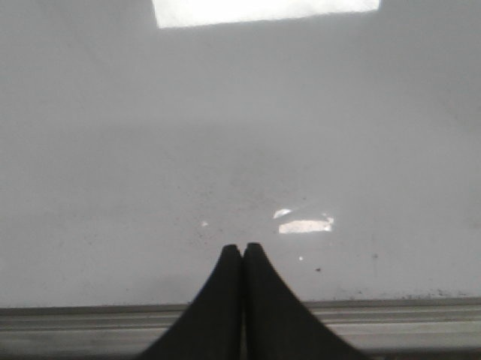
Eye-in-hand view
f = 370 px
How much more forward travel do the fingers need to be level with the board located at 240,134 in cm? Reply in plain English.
Looks like 5.4 centimeters.
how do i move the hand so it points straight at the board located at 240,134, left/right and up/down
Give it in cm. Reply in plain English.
Go 0.1 centimeters to the left and 3.1 centimeters up.
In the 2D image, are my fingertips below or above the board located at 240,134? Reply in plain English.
The fingertips appear below the board located at 240,134 in the 2D image.
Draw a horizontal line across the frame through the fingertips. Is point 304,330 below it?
Yes.
